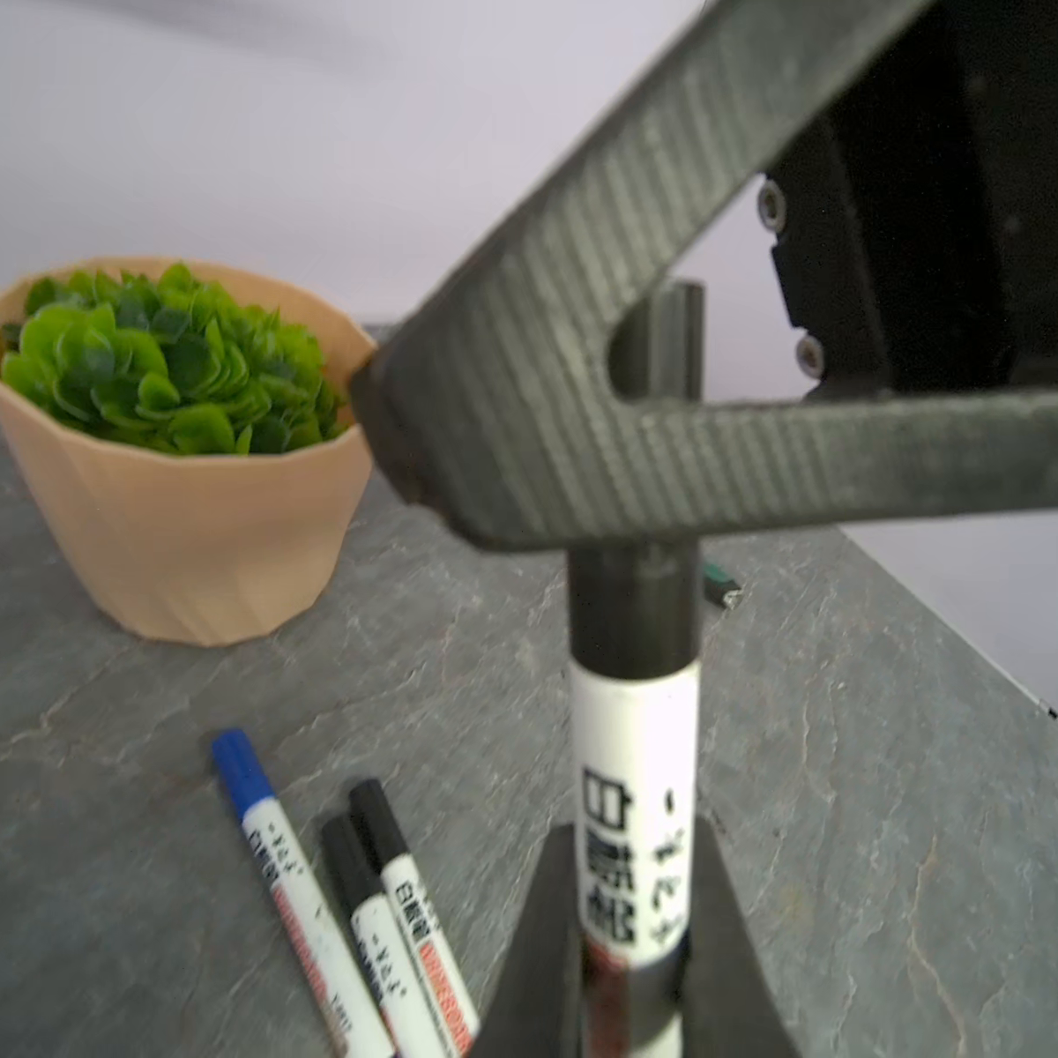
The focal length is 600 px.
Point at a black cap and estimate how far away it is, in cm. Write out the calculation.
Location: (372, 813)
Edge pixels: (359, 783), (391, 860)
Apparent size = sqrt((391 - 359)^2 + (860 - 783)^2) = 83 px
Actual size: about 3.3 cm
Depth = focal length * actual size / apparent size = 600 * 3.3 / 83 = 23.9 cm
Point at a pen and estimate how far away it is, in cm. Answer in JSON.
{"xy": [314, 931], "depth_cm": 21.5}
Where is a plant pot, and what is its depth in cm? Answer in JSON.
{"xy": [196, 541], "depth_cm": 22.2}
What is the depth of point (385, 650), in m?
0.316
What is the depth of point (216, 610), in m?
0.258
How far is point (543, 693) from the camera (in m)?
0.336
